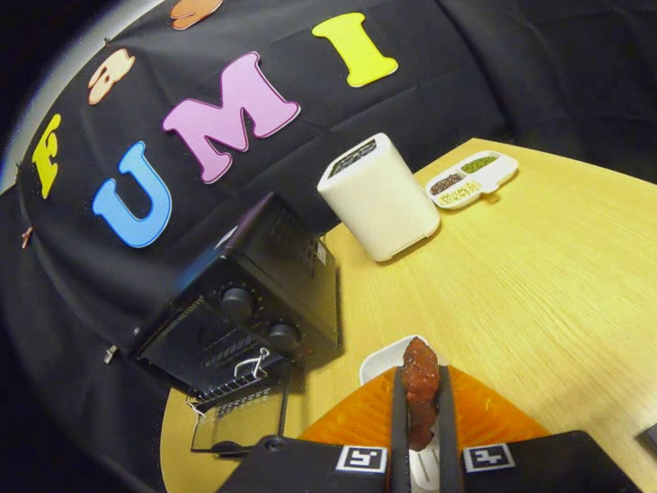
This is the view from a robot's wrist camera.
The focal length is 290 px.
[request] Point to a pale wooden table.
[reply] column 598, row 273
[request] Point to a tall white box-shaped appliance, then give the depth in inches.
[reply] column 379, row 197, 14.5in
[request] Estimate the distance from the camera to the white plate @ column 384, row 360. In inches, please.
[reply] 8.4
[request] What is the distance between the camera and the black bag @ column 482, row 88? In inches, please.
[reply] No black bag in view
[request] Tell me which of the white divided tray and the surface at column 577, row 271 is more distant from the lens.
[reply] white divided tray
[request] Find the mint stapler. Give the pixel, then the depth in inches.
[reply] Mint stapler not found
